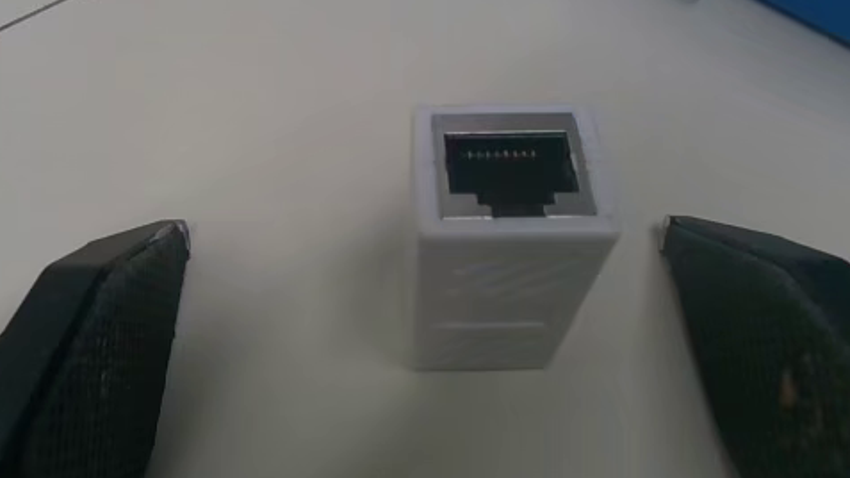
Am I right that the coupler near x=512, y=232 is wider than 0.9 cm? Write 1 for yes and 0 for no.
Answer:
1
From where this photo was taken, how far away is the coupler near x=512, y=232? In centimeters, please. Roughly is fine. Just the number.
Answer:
7
